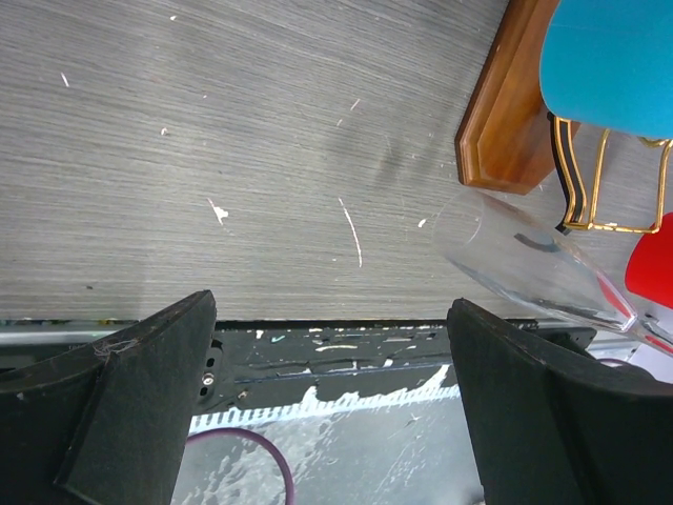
Q: What distance is there between pixel <288, 218> and pixel <644, 407>?
(a) 0.503 m (b) 0.097 m (c) 0.168 m (d) 0.291 m
A: (d)
Q: the depth at pixel <288, 218>?
(a) 0.075 m (b) 0.158 m (c) 0.331 m (d) 0.036 m
A: (c)
Q: What's nearer the camera in this picture, pixel <247, 76> or pixel <299, 174>?
(a) pixel <247, 76> (b) pixel <299, 174>
A: (a)
Q: Give me the depth of pixel <644, 407>.
(a) 0.178 m (b) 0.056 m (c) 0.100 m (d) 0.032 m
A: (b)
Q: Let me know the depth of pixel <128, 133>.
(a) 0.253 m (b) 0.118 m (c) 1.176 m (d) 0.546 m
A: (a)
